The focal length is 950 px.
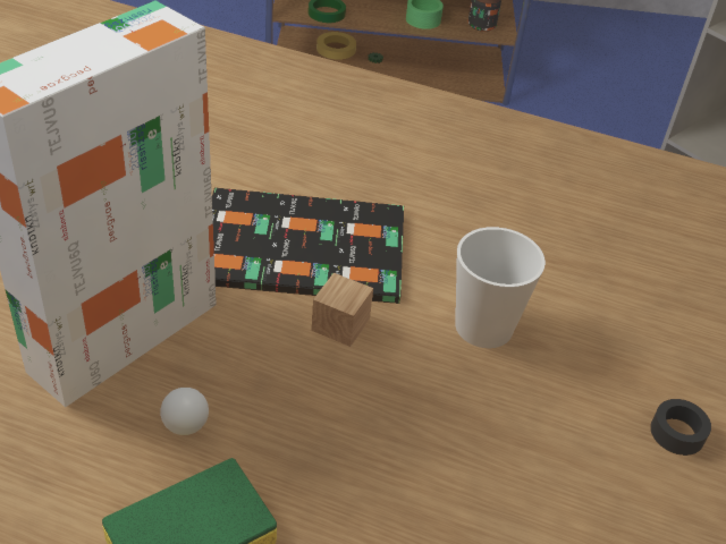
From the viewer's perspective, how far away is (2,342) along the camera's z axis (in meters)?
0.863

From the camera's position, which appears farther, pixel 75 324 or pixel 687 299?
pixel 687 299

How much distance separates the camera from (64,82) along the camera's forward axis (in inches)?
25.42

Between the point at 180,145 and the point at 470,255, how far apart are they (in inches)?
11.57

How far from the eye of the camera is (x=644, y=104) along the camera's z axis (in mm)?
2688

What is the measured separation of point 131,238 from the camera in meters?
0.770

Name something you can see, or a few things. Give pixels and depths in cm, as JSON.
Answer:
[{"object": "sponge", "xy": [196, 512], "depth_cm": 71.8}, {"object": "book", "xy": [305, 243], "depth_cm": 97.9}, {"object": "block", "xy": [342, 309], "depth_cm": 86.8}]

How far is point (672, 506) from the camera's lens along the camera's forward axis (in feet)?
2.590

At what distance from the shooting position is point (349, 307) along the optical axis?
0.871 m

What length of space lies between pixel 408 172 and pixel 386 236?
130 millimetres

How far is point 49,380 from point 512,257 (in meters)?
0.432

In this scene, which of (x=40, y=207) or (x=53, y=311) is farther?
(x=53, y=311)

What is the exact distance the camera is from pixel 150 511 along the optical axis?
71.6 cm

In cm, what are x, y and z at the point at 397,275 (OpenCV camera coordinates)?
(3.5, 0.4, 95.3)

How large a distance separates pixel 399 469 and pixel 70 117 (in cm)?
38.4

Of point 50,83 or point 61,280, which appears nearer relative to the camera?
point 50,83

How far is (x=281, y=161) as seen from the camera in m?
1.094

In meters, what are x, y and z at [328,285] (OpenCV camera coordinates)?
(-0.032, 0.012, 0.890)
